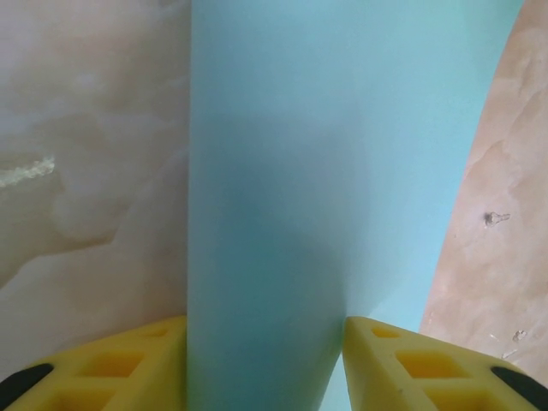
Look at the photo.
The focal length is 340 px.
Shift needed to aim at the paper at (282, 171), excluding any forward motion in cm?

Right 0.3 cm and up 4.4 cm.

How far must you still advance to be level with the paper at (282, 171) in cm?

0.9 cm.

